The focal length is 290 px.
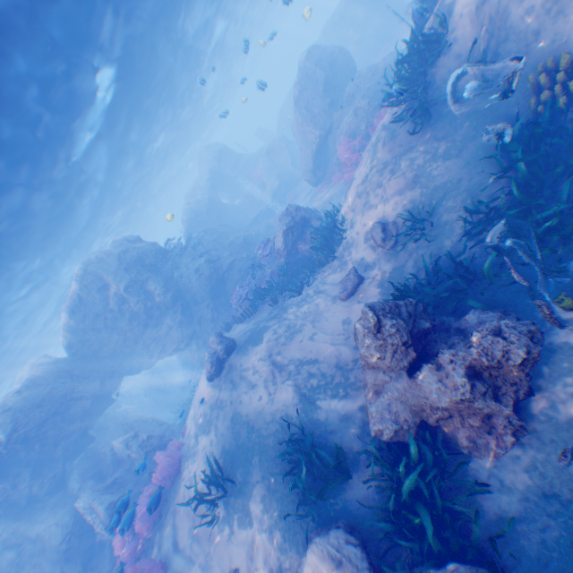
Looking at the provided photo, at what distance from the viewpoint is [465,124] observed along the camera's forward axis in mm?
8195

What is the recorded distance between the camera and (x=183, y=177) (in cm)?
4978

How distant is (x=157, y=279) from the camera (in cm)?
1667

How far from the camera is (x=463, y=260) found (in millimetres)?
6473

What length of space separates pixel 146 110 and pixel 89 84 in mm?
7853

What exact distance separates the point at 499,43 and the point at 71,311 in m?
20.2

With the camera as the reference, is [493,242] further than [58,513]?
No

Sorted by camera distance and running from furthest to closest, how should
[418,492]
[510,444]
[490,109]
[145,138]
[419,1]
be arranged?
[145,138]
[419,1]
[490,109]
[418,492]
[510,444]

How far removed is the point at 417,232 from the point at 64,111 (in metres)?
14.8

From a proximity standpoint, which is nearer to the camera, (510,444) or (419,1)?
(510,444)

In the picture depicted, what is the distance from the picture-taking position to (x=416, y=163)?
9.07m

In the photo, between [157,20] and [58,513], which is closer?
[58,513]

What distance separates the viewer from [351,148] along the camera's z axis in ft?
51.5

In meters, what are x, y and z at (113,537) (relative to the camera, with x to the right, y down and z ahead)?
(-6.30, 9.13, 10.41)

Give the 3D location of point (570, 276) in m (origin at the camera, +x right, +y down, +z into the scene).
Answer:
(5.04, -0.18, 5.08)

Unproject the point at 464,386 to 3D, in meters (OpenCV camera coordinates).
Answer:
(2.80, 1.57, 4.51)

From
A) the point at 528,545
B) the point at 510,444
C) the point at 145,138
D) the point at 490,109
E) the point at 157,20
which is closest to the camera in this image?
the point at 528,545

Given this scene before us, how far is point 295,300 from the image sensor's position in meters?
12.4

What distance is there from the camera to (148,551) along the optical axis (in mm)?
9148

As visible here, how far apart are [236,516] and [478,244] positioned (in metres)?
9.33

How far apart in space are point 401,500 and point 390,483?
289 millimetres

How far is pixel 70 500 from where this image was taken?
11914 millimetres

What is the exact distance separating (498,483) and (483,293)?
11.2 feet
